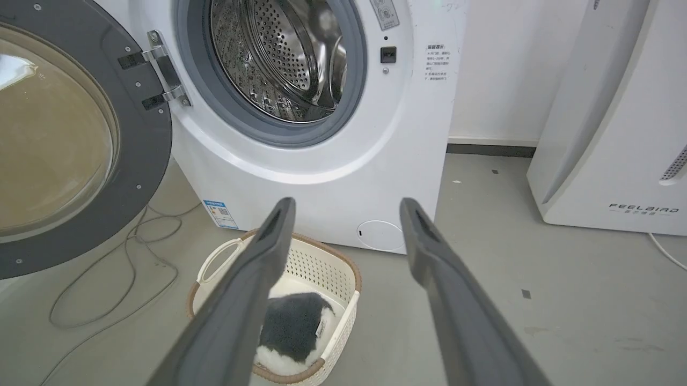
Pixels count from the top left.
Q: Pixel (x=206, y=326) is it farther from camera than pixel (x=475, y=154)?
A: No.
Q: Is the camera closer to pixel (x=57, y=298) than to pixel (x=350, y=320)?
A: No.
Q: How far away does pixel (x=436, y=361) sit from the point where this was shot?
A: 48.3 centimeters.
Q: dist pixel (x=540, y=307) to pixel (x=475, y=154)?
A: 58.5 centimeters.
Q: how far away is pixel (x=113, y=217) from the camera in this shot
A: 49.7 centimeters.
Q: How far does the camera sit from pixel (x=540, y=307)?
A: 54.8 centimeters.
